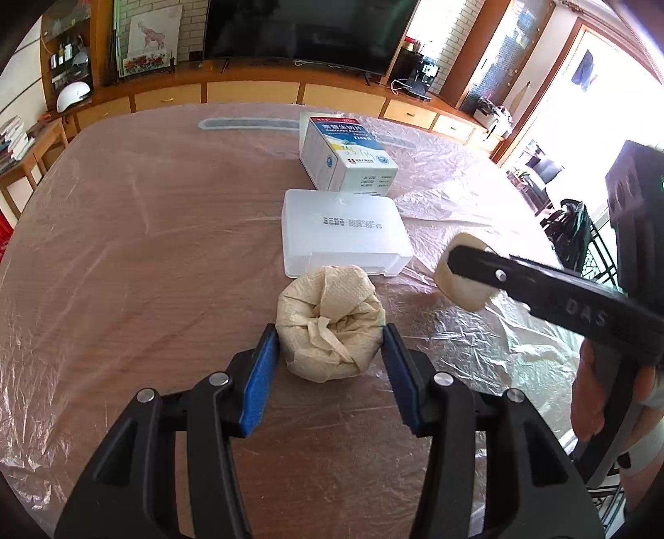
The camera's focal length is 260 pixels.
[INFO] the tied beige bag located at (330, 315)_width (centimeters): 5.0
[INFO] d(the tied beige bag located at (330, 315), the translucent white box located at (326, 227)) (centimeters): 5.8
[INFO] the tied beige bag located at (330, 315) depth from viewpoint (centimeters): 11.2
[INFO] distance camera to the translucent white box located at (326, 227) (centimeters): 14.9
